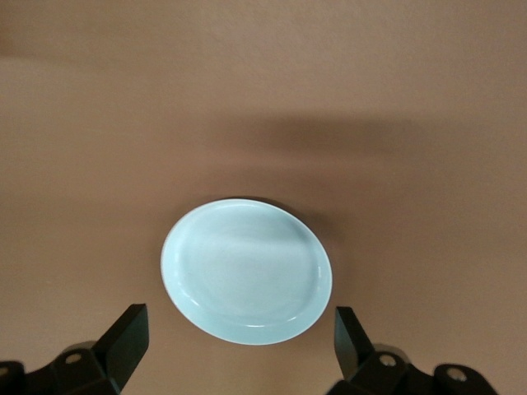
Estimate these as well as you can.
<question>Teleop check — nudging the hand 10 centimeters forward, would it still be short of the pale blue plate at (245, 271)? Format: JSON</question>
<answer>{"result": true}</answer>
